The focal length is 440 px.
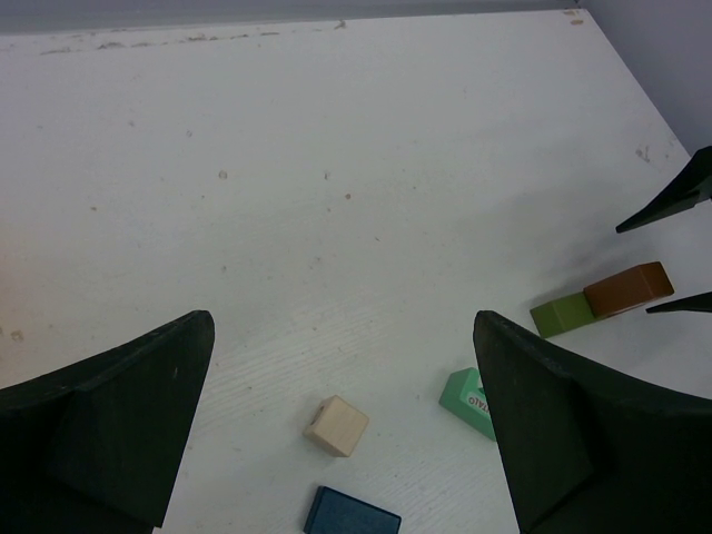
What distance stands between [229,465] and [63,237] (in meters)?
0.20

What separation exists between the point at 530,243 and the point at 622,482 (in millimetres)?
409

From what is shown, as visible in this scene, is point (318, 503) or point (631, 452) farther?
point (318, 503)

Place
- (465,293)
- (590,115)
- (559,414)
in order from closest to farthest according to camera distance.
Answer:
(559,414) < (465,293) < (590,115)

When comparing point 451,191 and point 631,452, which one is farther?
point 451,191

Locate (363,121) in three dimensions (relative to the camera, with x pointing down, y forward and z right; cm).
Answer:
(-14.8, 43.2, 0.0)

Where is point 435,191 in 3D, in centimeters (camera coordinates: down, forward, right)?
(-7.8, 43.1, 7.2)

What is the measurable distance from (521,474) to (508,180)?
412 millimetres

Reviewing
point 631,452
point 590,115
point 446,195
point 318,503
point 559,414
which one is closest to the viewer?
point 631,452

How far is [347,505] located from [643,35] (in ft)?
2.52

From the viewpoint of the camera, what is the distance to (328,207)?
1.254 ft

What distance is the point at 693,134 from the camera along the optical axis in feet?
2.07

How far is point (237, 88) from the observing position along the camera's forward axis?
39.7 cm

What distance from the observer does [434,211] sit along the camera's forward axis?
421mm

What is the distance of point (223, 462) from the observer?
28.3cm

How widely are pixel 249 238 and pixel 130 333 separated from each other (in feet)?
0.36

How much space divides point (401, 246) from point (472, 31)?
341mm

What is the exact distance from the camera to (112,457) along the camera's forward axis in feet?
0.29

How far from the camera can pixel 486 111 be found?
0.50m

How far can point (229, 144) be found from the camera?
373 millimetres

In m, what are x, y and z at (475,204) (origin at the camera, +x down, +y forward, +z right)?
(-0.068, 0.443, 0.115)

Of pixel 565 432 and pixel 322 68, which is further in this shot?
pixel 322 68

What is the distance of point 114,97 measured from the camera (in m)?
0.35
